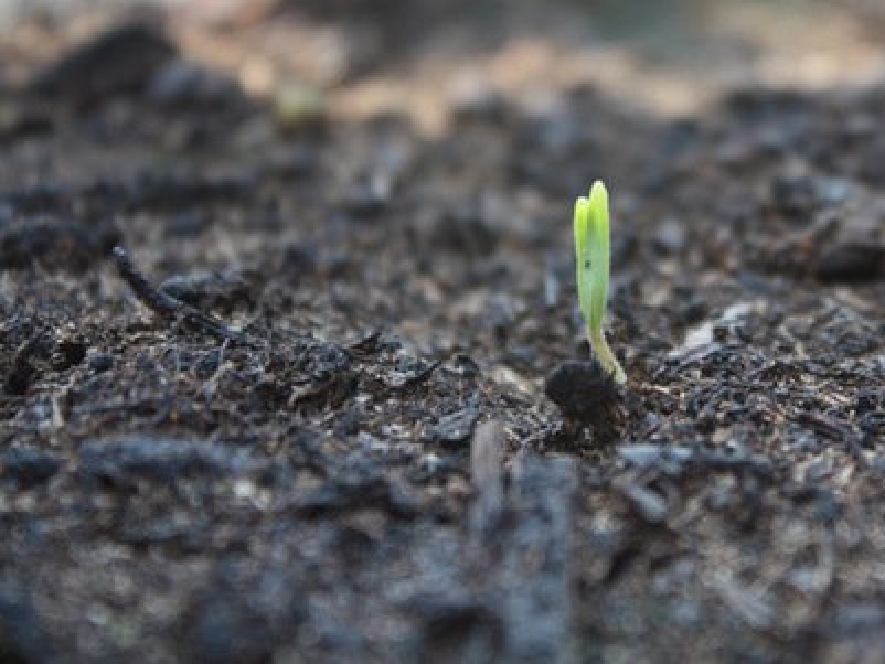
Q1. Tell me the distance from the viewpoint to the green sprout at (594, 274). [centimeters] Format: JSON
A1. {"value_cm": 20.6}

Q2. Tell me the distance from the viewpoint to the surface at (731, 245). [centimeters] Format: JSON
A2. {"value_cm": 26.3}

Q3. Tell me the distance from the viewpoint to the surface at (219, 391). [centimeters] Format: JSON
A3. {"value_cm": 20.1}

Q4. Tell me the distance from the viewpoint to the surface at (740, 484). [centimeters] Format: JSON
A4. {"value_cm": 19.1}

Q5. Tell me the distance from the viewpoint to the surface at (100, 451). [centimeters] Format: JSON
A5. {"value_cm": 19.0}

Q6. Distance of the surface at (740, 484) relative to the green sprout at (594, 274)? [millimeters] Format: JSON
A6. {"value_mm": 33}

